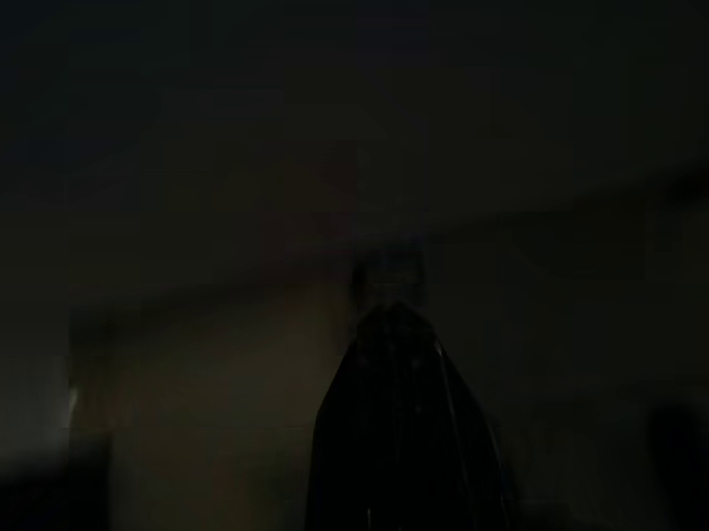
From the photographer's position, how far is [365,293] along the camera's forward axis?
701mm

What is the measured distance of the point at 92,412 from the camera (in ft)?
2.31

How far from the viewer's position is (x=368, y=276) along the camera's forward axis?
0.70 metres

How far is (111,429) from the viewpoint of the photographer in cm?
74.1
